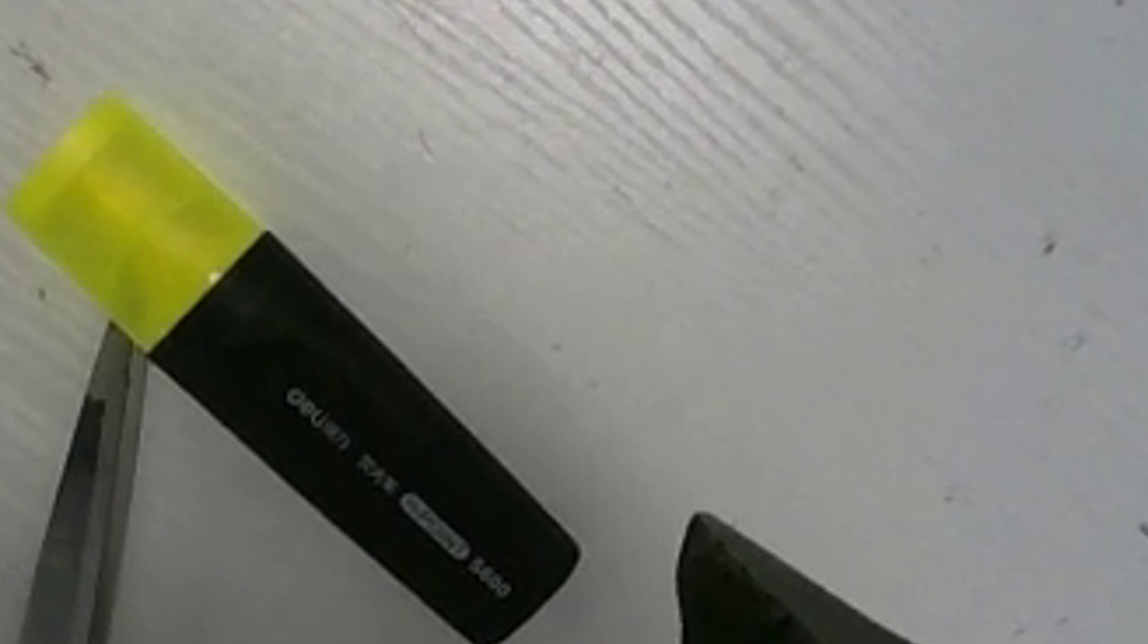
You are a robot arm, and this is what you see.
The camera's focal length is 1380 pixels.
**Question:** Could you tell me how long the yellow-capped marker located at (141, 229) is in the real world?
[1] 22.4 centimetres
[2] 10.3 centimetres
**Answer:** 2

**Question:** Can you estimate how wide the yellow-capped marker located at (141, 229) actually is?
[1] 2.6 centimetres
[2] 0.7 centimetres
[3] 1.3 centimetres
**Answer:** 1

